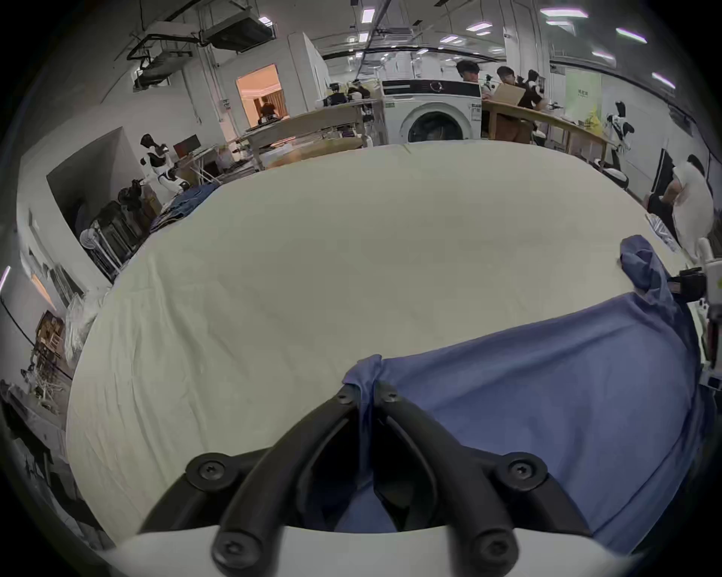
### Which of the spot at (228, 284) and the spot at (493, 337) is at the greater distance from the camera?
the spot at (228, 284)

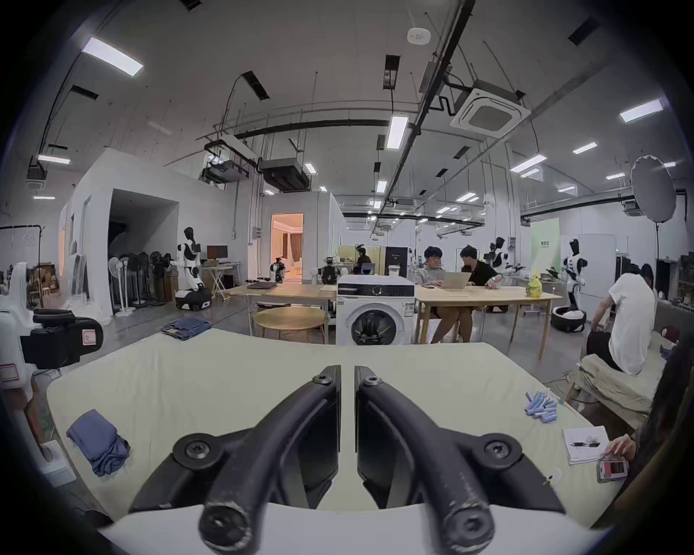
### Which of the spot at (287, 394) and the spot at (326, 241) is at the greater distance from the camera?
the spot at (326, 241)

